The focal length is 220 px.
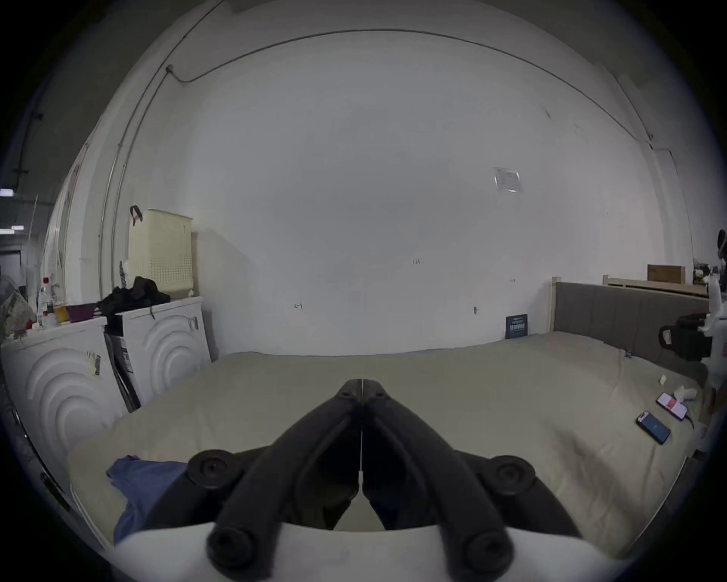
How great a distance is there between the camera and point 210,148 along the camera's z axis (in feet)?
3.468

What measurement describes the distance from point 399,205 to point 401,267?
0.334m

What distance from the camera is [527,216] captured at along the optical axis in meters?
1.063

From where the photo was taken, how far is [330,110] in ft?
3.367

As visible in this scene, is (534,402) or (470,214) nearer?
(534,402)

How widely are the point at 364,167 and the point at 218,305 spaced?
1211 millimetres

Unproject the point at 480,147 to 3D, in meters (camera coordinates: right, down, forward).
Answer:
(0.739, -0.914, 1.030)

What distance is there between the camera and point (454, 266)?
3.623ft

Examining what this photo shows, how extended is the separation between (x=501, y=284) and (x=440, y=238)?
470 mm

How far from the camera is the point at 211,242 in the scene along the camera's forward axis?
1.125m

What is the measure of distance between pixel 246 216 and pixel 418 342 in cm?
122.9

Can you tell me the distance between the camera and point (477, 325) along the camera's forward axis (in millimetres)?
1125

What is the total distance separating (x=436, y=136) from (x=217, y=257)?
1.536 meters

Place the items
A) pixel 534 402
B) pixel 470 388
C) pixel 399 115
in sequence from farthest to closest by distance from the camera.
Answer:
pixel 399 115 → pixel 470 388 → pixel 534 402

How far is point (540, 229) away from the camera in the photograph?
1.066m

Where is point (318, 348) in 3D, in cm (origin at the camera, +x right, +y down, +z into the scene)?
(-25.2, 31.3, 115.7)

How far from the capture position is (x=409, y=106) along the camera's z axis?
1.013m

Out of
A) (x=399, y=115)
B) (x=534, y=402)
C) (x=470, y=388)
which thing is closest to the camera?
(x=534, y=402)

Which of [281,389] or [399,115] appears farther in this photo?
[399,115]

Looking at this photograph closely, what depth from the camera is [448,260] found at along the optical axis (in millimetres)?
1102

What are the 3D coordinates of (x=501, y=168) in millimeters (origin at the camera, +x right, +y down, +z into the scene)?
(880, -788, 1040)

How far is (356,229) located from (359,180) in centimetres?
27.7

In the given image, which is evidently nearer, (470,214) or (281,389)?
(281,389)
